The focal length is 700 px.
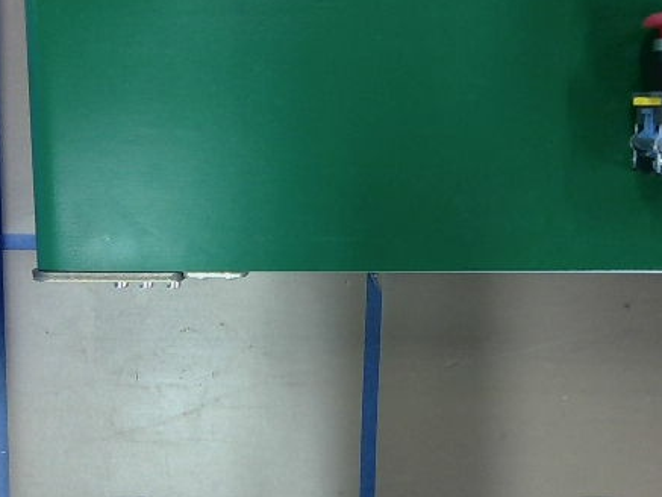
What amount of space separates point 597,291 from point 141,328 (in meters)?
0.290

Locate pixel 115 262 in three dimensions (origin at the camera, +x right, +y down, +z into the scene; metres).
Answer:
(-0.114, 0.008, 0.369)

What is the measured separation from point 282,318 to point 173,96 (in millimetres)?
157

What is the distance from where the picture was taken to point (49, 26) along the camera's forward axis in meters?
0.356

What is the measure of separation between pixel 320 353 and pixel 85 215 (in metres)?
0.170

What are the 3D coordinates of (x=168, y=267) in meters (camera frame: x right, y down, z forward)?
(-0.086, 0.010, 0.370)

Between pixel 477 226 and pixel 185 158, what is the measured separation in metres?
0.158

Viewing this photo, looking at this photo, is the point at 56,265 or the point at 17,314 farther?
the point at 17,314

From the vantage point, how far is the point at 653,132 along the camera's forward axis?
1.154ft

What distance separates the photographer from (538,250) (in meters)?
0.376

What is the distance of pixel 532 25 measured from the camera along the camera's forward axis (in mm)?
365

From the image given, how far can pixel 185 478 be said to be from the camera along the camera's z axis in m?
0.456

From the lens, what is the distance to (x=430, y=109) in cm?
36.8

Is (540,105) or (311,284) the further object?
(311,284)

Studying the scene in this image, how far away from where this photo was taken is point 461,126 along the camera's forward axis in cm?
37.0

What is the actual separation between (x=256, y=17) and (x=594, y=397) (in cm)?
31.4

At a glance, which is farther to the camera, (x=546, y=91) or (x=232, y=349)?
(x=232, y=349)

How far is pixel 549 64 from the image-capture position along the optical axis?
0.368 m

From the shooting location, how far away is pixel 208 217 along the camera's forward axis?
369 mm

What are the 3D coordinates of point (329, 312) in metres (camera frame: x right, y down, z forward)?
(-0.001, 0.041, 0.447)

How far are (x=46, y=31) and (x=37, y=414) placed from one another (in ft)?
0.792
